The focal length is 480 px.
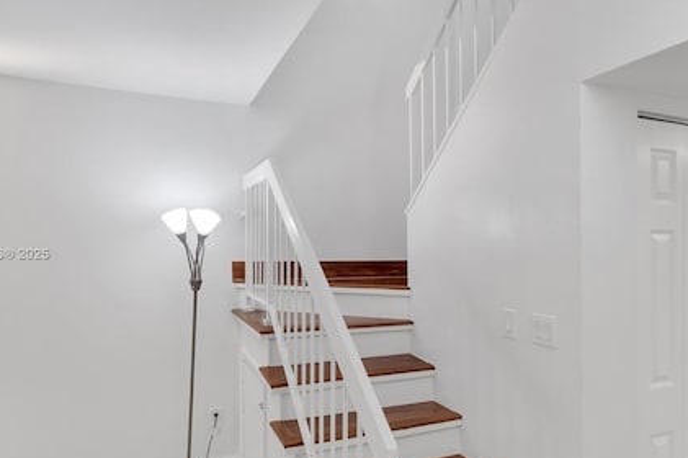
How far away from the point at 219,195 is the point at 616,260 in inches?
93.3

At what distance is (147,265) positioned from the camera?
2990 millimetres

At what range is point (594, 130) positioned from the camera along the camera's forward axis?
5.39 feet

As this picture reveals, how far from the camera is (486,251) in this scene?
6.90 ft

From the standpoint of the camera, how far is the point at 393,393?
236 cm

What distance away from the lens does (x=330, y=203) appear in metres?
3.68

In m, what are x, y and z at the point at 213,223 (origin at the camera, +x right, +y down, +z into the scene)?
(-0.76, -0.03, 2.83)

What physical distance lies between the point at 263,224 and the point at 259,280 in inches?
13.9

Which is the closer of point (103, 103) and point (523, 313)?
point (523, 313)

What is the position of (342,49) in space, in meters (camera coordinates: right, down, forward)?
(-0.01, -1.36, 3.75)

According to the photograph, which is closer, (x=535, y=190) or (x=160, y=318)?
(x=535, y=190)

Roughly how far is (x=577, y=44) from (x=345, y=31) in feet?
7.92

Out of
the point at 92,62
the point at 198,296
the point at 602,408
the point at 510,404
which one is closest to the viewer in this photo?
the point at 602,408

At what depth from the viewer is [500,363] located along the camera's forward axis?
1988 mm

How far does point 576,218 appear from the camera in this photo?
1632mm

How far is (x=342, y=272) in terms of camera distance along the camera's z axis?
3.51 m

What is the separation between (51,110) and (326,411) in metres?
2.30

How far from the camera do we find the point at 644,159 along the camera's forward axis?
176 centimetres

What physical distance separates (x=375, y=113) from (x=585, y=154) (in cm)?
241

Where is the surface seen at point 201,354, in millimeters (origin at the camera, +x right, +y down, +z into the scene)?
(-908, 806, 3059)

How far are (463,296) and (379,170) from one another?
1.82 meters

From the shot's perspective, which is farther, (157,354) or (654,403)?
(157,354)

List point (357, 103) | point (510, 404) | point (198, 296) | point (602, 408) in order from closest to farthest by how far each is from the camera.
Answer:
point (602, 408) < point (510, 404) < point (198, 296) < point (357, 103)
